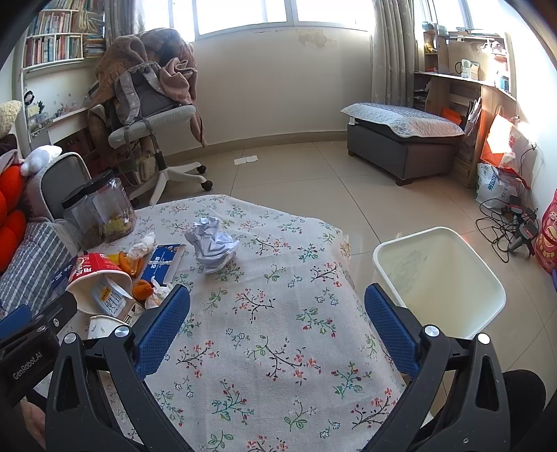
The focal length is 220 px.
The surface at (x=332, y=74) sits 141.2 centimeters from the camera.
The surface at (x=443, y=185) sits 101.3 centimeters from the camera.
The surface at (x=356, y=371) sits 18.2 centimeters from the camera.
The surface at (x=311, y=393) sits 17.1 centimeters from the camera.
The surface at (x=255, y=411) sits 16.1 centimeters from the camera.
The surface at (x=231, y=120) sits 163.1 centimeters from the camera.
